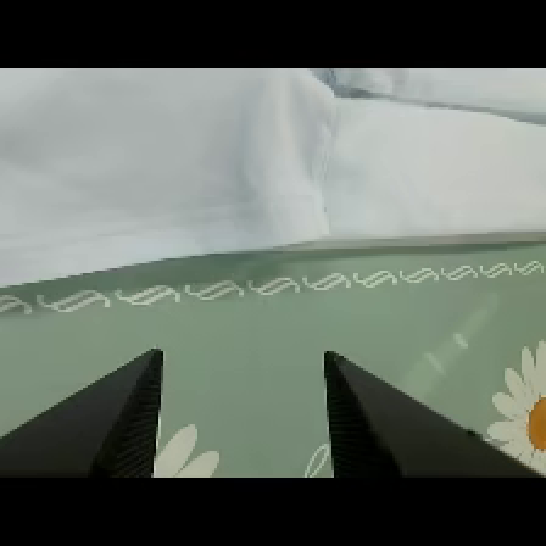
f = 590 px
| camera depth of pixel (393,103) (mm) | 352 |
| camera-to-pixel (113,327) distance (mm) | 273 |
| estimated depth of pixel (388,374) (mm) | 354 |
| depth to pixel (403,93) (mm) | 355 |
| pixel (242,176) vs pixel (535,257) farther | pixel (535,257) |
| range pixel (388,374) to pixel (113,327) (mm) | 171 |
